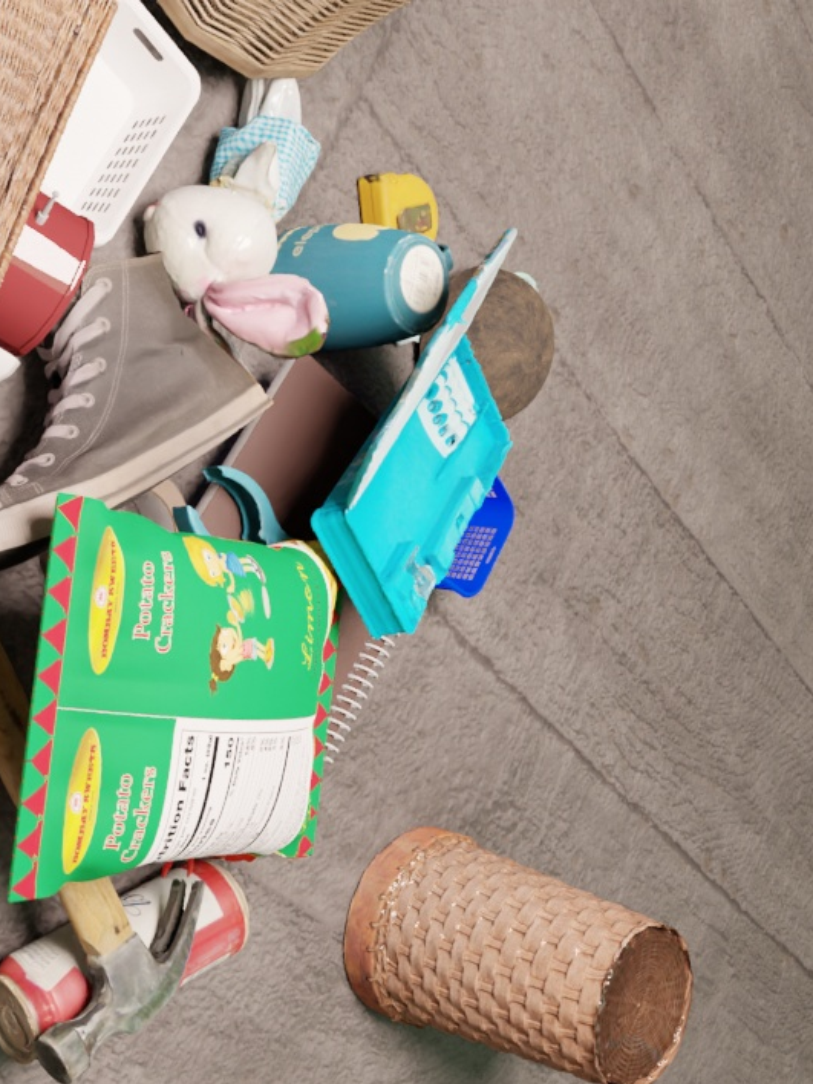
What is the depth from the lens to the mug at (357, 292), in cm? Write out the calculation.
Opposite edges: (273, 266), (452, 265)
Real size across the line of sight ≈ 11.9 cm
Size in pixels = √((452 − 273)² + (266 − 265)²) = 179 px
Focal length ≈ 1400 px
Depth = focal length × real size / size in pixels = 1400 × 11.9 / 179 = 93.1 cm
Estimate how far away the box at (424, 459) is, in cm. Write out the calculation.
Opposite edges: (514, 230), (328, 558)
Real size across the line of sight ≈ 23.3 cm
Size in pixels = √((514 − 328)² + (558 − 230)²) = 377 px
Depth = focal length × real size / size in pixels = 1400 × 23.3 / 377 = 86.5 cm
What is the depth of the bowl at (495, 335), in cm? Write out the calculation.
Opposite edges: (466, 268), (529, 405)
Real size across the line of sight ≈ 11.2 cm
Size in pixels = √((529 − 466)² + (405 − 268)²) = 151 px
Depth = focal length × real size / size in pixels = 1400 × 11.2 / 151 = 103.8 cm
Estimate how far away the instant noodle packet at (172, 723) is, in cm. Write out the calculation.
Opposite edges: (62, 493), (62, 885)
Real size across the line of sight ≈ 21.4 cm
Size in pixels = 885 − 493 = 392 px
Depth = focal length × real size / size in pixels = 1400 × 21.4 / 392 = 76.4 cm
